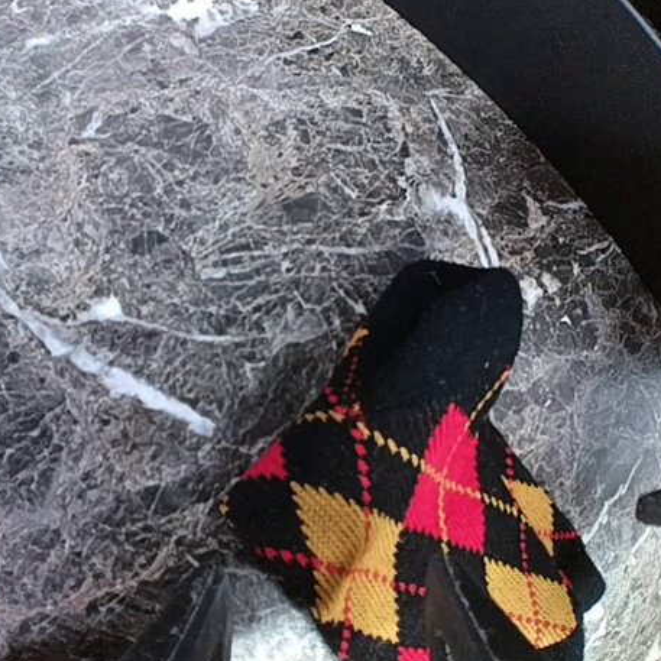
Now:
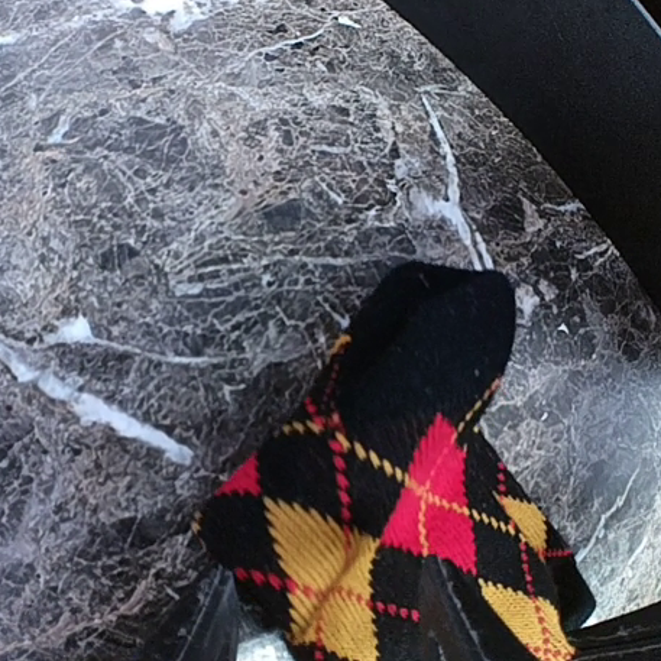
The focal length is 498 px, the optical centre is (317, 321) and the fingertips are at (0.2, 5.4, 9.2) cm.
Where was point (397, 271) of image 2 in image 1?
[409, 267]
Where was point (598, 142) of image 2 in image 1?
[598, 143]
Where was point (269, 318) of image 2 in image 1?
[288, 302]
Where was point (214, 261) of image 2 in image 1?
[237, 247]
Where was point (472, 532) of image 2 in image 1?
[483, 515]
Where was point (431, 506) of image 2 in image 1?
[448, 492]
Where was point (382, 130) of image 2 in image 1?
[393, 131]
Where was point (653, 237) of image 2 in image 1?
[652, 235]
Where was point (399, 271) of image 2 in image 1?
[412, 267]
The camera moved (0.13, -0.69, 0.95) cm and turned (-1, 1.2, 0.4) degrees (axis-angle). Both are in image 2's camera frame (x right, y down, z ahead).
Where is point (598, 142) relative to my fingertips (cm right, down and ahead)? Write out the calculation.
Match in image 1: (598, 143)
Lens distortion: too large to triangulate
Depth by eye ≈ 16.6 cm
Right of the camera ≈ 11.1 cm
Down from the camera ≈ -7.1 cm
Offset = (right, down, depth) − fingertips = (11.1, -7.1, 16.6) − (0.2, 5.4, 9.2) = (10.9, -12.5, 7.4) cm
Between the fingers? no
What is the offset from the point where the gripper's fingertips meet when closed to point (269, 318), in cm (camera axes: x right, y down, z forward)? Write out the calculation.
Match in image 1: (288, 302)
Lens distortion: small
With the camera's turn undone = (288, 302) rotated by (1, -1.2, -0.4) degrees = (277, 293)
Disparity in y = 293 − 318 = -25 px
Pixels from centre = 293 − 321 = -28 px
Depth = (focal length × move down − pixels from centre × move ahead) / disparity = (498 × (-0.69) − (-28) × 0.95) / (-25) = (-343.62 − (-26.6)) / (-25) = -317.02 / (-25) = 12.7 cm
Right of the camera = (x − centre x) × depth / focal length = (269 − 317) × 12.7 / 498 = -1.2 cm
Down from the camera = (y − centre y) × depth / focal length = (318 − 321) × 12.7 / 498 = -0.1 cm
Offset = (right, down, depth) − fingertips = (-1.2, -0.1, 12.7) − (0.2, 5.4, 9.2) = (-1.4, -5.5, 3.5) cm
Between the fingers? no
